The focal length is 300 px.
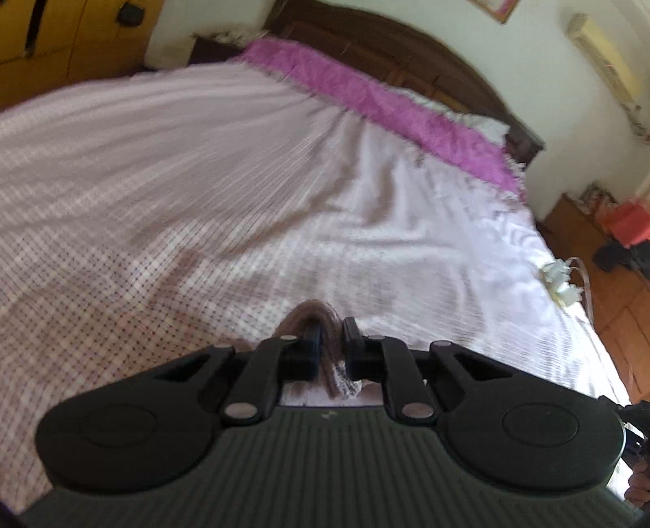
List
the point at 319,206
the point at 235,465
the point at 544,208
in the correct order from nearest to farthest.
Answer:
the point at 235,465
the point at 319,206
the point at 544,208

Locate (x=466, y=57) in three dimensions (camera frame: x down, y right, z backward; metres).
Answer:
(-1.288, 0.907, -1.567)

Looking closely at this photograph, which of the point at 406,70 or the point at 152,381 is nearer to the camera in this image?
the point at 152,381

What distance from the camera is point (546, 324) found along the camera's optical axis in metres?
0.501

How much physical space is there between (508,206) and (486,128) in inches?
25.19

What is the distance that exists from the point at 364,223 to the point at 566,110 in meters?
2.351

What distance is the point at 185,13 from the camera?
150.3 centimetres

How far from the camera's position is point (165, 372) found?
2.77 inches

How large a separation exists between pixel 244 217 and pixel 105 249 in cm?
15.2

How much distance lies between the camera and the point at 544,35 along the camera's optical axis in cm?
131.9

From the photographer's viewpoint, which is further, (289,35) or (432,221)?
(289,35)

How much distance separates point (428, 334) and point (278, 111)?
26.33 inches

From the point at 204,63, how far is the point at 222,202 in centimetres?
159.7

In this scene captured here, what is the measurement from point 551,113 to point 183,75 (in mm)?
2354

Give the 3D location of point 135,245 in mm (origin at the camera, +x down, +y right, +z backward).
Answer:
(-4, -162, -211)

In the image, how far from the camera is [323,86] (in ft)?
3.845

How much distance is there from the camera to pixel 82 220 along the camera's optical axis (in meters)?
0.196

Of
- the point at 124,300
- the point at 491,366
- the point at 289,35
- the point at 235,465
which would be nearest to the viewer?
the point at 235,465

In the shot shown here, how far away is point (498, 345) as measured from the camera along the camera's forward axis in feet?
1.169

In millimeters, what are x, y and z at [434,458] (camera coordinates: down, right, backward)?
(40, 20, -46)

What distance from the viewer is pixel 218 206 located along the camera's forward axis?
1.007 feet

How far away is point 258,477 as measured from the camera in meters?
0.042

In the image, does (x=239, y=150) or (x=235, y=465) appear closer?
(x=235, y=465)
